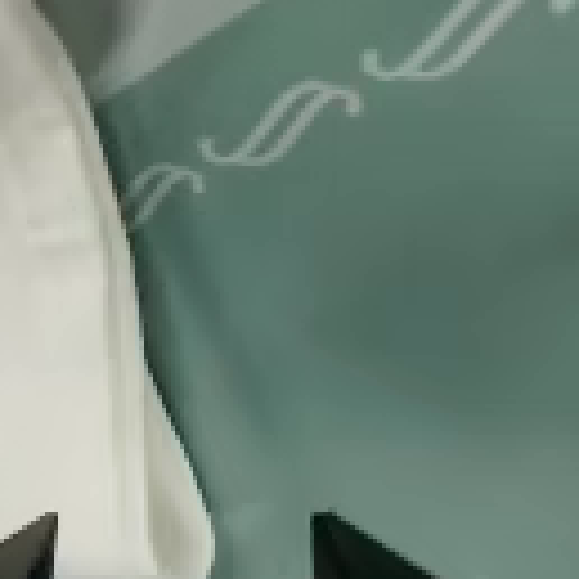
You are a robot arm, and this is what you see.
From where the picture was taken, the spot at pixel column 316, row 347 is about 201 mm away.
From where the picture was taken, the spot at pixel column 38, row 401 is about 246 mm away.
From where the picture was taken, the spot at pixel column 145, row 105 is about 199 mm away.
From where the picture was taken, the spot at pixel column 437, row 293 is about 185 mm away.
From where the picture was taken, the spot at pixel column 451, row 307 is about 185 mm away.
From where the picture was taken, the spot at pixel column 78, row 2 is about 197 mm away.
